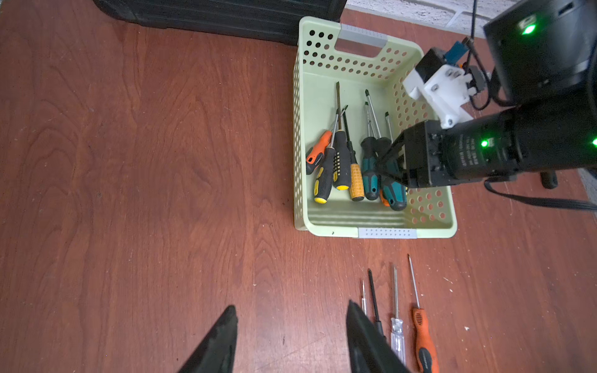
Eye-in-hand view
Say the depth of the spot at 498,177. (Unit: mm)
205 millimeters or so.

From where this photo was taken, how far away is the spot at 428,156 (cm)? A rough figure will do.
Its depth is about 23 centimeters.

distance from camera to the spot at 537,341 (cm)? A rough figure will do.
35 centimeters, roughly.

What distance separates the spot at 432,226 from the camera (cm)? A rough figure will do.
It's 31 centimeters away.

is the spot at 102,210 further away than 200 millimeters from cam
Yes.

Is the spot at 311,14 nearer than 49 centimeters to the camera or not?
Yes.

